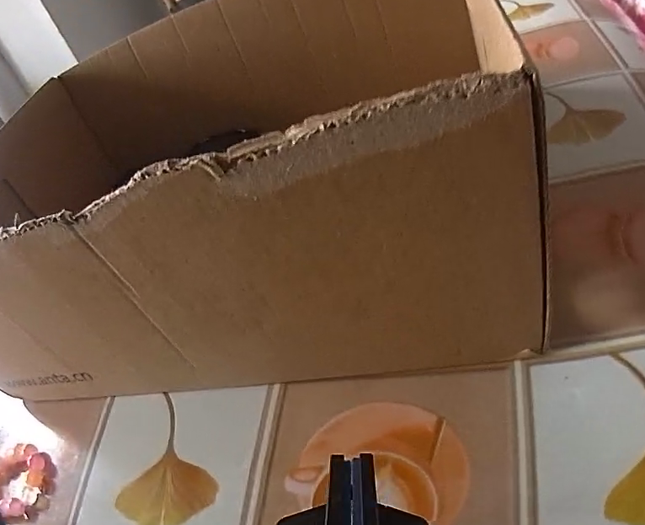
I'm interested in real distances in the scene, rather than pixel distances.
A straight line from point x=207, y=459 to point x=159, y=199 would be 0.111 m long.
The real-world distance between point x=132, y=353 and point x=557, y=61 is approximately 0.310 m.
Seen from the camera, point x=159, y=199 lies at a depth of 0.137 m.
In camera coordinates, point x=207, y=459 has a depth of 0.193 m.
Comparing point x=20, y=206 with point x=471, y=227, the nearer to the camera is point x=471, y=227.
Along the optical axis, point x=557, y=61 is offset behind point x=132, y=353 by 0.105 m.
